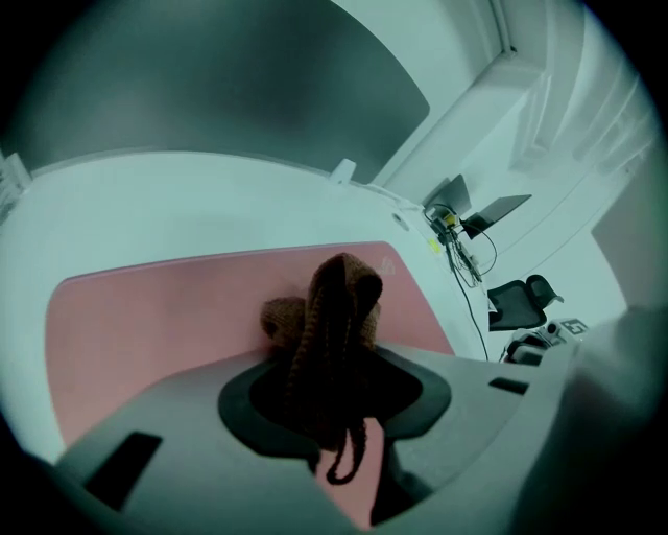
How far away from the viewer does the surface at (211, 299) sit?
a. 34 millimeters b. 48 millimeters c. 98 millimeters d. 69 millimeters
c. 98 millimeters
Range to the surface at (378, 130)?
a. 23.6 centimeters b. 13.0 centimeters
a. 23.6 centimeters
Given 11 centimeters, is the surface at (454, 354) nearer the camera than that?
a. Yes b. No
b. No
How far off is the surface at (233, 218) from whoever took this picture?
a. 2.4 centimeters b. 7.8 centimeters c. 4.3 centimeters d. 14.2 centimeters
d. 14.2 centimeters
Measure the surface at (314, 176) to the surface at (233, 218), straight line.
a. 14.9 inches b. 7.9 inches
b. 7.9 inches
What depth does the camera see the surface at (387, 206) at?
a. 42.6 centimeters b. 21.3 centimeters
a. 42.6 centimeters
